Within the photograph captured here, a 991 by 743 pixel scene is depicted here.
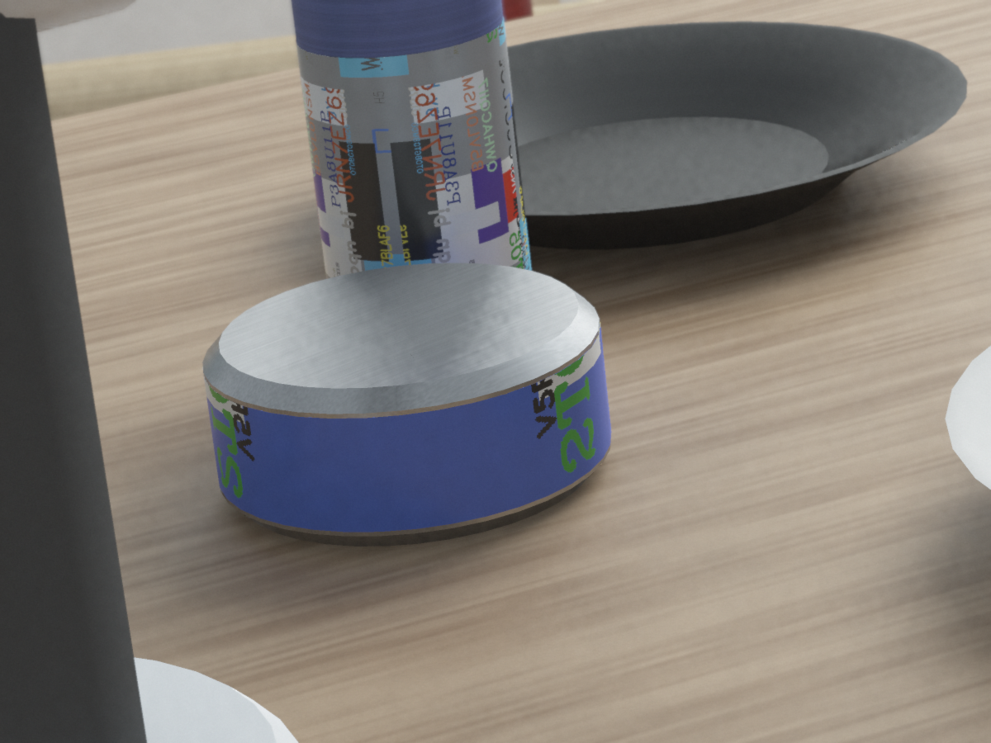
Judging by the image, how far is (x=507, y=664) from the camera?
2.261ft

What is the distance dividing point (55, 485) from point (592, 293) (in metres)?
0.355

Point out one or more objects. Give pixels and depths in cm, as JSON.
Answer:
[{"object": "can", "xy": [408, 404], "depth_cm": 73.6}]

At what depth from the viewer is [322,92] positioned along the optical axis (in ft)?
2.701

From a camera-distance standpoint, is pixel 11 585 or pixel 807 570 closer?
pixel 11 585

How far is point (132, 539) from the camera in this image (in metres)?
0.769

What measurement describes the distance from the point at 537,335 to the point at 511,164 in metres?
0.089

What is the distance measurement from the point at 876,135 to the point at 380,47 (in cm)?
18.6

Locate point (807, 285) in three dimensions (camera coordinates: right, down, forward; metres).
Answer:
(0.075, -0.021, 0.875)

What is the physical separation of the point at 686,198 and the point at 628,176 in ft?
0.093

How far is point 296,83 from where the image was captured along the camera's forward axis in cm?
109.7

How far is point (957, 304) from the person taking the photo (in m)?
0.851

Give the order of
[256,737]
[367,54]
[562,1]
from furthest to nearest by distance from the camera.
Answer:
1. [562,1]
2. [367,54]
3. [256,737]

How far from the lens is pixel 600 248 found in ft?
3.007

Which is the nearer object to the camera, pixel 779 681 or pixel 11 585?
pixel 11 585

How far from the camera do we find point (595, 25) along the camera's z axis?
44.24 inches

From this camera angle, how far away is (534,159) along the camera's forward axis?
38.67 inches

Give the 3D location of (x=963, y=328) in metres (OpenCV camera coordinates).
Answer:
(0.107, -0.010, 0.835)
